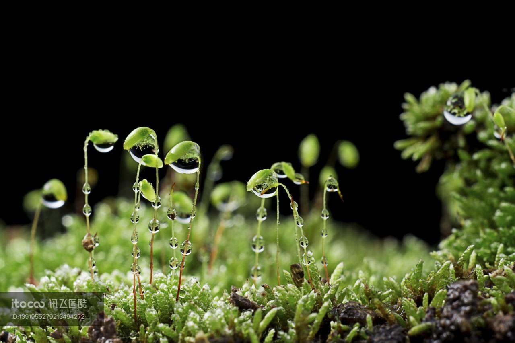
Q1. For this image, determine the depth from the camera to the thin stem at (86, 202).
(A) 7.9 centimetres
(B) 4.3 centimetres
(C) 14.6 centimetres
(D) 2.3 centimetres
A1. (B)

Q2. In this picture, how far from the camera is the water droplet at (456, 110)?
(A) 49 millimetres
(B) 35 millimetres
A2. (A)

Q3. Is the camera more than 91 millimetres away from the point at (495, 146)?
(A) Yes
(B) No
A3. (B)

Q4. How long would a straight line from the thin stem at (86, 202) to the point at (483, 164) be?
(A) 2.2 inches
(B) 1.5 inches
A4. (B)

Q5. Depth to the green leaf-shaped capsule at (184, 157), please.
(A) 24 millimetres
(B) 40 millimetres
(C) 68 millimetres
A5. (B)

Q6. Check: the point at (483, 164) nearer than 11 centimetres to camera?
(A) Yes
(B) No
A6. (A)

